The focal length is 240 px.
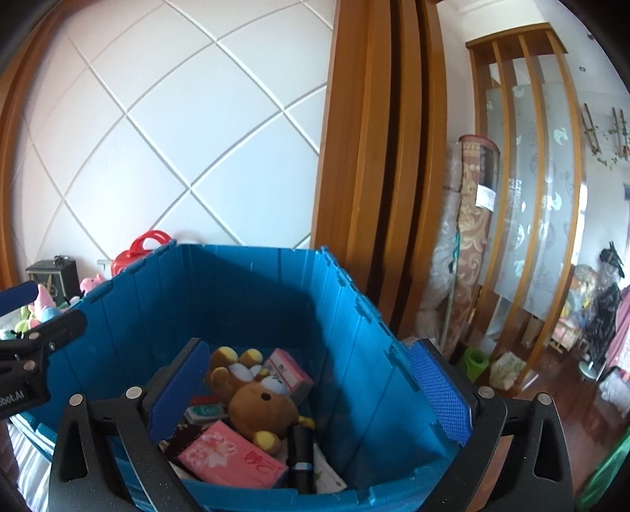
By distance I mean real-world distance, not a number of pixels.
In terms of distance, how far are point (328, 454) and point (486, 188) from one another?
3.663ft

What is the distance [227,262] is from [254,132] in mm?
469

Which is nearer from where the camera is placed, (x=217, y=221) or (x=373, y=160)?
(x=373, y=160)

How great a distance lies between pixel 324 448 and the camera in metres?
0.348

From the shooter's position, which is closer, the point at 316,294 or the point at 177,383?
the point at 177,383

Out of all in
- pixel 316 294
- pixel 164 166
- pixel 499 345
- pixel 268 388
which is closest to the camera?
pixel 268 388

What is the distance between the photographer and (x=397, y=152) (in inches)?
29.05

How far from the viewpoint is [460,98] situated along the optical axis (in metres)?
0.867

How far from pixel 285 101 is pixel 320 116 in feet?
0.462

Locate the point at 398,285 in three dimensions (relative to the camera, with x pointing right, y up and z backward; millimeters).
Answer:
(341, -62, -893)

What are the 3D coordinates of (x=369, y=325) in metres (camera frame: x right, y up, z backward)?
(0.071, -0.068, -0.282)

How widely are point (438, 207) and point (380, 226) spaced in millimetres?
270

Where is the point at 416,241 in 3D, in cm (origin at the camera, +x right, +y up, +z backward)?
(40.9, 10.7, -86.7)

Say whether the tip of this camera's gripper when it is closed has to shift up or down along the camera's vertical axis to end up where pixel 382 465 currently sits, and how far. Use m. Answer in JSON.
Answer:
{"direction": "down", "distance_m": 0.162}

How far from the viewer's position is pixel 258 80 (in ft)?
2.140

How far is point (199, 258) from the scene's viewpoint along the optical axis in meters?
0.581

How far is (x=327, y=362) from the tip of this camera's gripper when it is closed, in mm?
314

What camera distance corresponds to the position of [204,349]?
103mm

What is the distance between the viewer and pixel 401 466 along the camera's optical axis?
15.0 centimetres

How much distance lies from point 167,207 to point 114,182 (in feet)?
0.826

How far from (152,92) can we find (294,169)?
629mm

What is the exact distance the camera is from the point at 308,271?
2.065 feet

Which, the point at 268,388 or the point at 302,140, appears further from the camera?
the point at 302,140

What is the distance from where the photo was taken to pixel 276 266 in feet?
2.013

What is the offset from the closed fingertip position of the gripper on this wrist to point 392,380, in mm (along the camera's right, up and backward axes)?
(79, -71, -80)

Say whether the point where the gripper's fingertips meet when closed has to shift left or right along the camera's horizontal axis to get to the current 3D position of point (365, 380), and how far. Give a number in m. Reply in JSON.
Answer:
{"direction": "right", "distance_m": 0.065}

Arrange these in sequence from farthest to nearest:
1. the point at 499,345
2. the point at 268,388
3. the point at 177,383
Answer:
1. the point at 499,345
2. the point at 268,388
3. the point at 177,383
